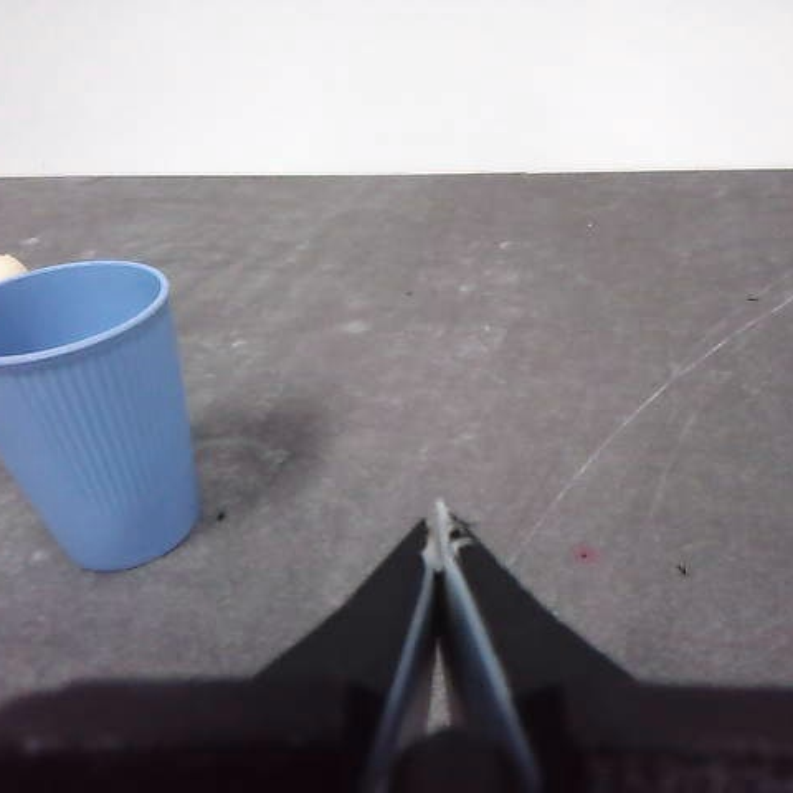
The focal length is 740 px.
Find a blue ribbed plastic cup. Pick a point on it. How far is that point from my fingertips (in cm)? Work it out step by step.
Where the fingertips would meet: at (440, 538), depth ≈ 13.4 cm
Blue ribbed plastic cup: at (58, 356), depth ≈ 24.4 cm
Forward = object depth - fingertip depth = 24.4 - 13.4 = 11.0 cm
Right of the fingertips ≈ -12.4 cm
Down from the fingertips ≈ -3.8 cm
Straight-line distance = √(forward² + right² + down²) = √(11.0² + (-12.4)² + (-3.8)²) = 17.0 cm
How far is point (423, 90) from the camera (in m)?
0.706
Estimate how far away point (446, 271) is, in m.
0.545
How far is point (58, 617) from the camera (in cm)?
28.8
